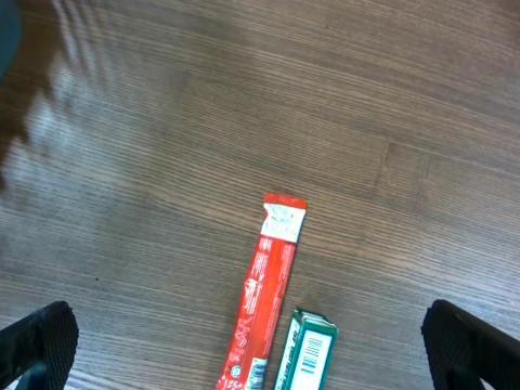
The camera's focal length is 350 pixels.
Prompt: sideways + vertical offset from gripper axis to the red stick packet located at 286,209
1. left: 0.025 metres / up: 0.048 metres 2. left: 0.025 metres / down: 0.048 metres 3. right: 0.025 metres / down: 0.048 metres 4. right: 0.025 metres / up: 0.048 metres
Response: 3.

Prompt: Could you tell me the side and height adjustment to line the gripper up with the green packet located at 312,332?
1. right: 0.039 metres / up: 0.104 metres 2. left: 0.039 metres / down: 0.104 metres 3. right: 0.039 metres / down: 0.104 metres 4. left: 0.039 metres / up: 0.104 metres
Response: 3.

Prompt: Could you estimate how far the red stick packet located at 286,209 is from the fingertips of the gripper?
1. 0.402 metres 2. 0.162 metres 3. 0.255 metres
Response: 2.

